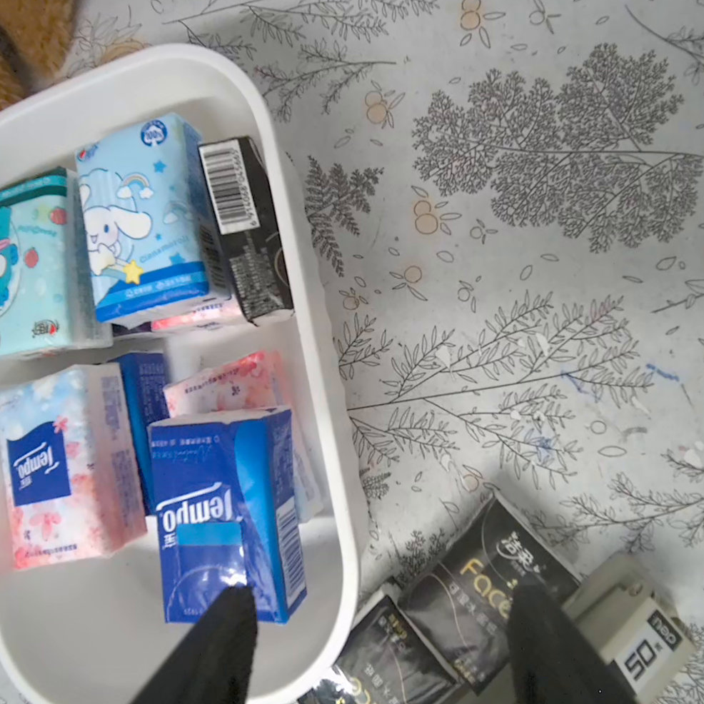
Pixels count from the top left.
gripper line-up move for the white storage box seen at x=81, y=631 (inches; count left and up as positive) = +5.4, -4.7
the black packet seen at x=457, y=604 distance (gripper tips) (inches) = 4.8
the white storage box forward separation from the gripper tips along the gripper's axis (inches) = 2.9
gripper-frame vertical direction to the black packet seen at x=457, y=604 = down
